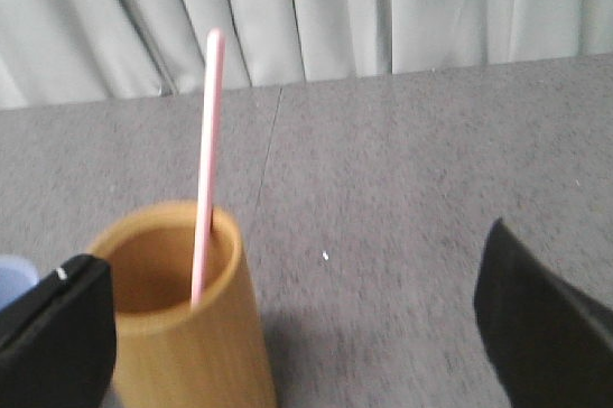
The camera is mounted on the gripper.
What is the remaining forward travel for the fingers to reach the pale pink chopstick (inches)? ~6.8 in.
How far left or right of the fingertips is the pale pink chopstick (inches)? Left by 1.4 in.
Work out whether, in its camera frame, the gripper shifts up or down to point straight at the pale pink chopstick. Up.
